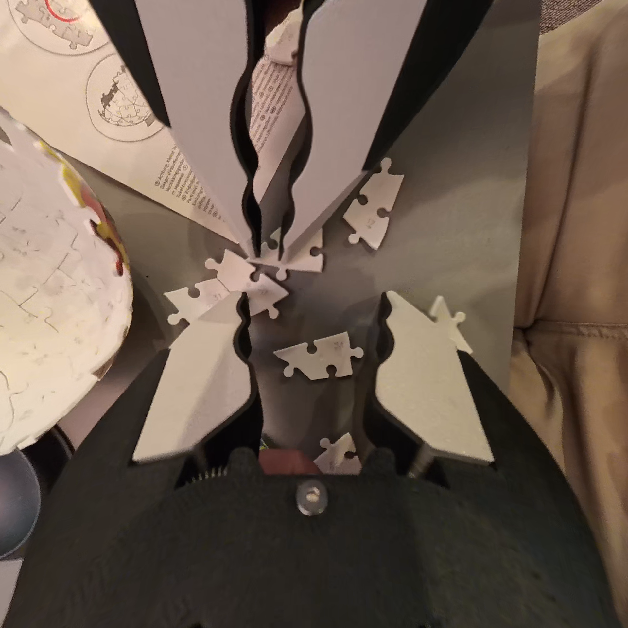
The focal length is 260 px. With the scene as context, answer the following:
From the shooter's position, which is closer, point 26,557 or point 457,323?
point 26,557

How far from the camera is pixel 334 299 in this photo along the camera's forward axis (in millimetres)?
145

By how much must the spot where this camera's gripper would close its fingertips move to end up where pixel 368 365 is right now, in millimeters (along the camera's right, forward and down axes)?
(30, 3, 39)

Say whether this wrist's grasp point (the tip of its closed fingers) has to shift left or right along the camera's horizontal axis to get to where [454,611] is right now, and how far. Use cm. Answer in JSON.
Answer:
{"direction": "right", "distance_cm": 1.9}

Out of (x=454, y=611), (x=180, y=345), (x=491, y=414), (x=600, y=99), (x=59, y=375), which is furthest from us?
(x=600, y=99)

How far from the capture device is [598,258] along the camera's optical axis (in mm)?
157

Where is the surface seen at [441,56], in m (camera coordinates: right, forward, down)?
(0.031, 0.065, -0.063)

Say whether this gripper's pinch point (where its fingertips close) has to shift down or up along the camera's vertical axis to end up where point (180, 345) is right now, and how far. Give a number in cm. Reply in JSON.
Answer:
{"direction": "down", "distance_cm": 2.1}

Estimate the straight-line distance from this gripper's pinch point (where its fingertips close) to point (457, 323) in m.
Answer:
0.079

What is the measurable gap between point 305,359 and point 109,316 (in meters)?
0.106

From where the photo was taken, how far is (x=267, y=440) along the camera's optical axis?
14.8 centimetres

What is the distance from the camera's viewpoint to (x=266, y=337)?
5.77 inches

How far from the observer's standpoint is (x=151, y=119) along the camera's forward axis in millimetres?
143

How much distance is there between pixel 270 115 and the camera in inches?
5.61

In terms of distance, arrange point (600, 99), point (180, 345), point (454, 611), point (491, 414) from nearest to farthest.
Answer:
point (454, 611)
point (491, 414)
point (180, 345)
point (600, 99)

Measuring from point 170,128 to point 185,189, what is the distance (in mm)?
70

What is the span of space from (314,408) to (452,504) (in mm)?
104

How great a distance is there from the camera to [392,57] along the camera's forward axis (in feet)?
0.214

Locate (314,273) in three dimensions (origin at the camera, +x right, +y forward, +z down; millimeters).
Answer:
(0, 145, -22)

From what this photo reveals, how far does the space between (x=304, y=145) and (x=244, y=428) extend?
0.301 ft

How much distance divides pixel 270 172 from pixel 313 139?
7.2cm

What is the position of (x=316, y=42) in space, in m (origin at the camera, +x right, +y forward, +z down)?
(0.001, 0.063, -0.065)

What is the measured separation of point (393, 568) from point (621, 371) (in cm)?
19.7

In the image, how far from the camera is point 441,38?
62mm

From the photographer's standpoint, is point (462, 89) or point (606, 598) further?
point (462, 89)

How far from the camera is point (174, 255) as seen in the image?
14.6 centimetres

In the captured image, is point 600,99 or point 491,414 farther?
point 600,99
